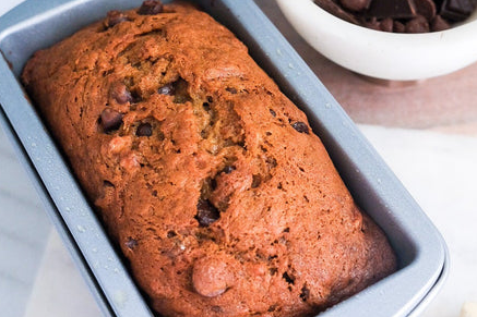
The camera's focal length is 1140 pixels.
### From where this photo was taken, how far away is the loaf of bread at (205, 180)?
35.7 centimetres.

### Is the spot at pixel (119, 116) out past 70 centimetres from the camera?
Nope.

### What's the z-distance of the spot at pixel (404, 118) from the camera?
43.8 centimetres.

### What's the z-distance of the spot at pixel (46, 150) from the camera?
36.6 centimetres.

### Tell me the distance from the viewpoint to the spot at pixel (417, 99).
44.2 centimetres.

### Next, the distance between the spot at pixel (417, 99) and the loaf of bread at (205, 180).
11.8 centimetres.

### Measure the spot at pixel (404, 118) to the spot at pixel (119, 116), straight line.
12.2 centimetres.

